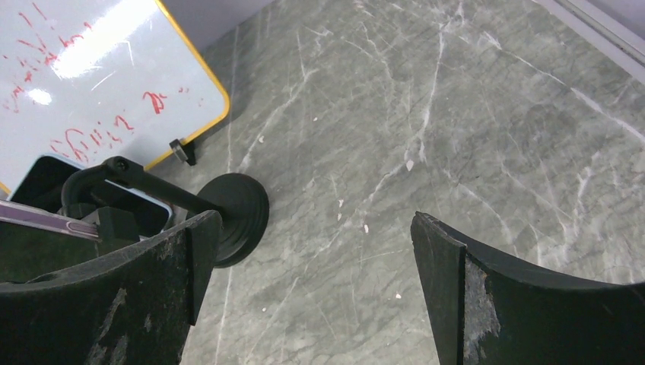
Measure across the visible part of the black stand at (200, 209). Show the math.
Real size ≈ 17.0 cm
Edges: (87, 168), (263, 233)
Apparent size = √((263 - 87)² + (233 - 168)²) = 188 px
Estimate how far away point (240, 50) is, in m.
0.519
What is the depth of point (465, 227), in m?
0.280
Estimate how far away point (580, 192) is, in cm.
25.6
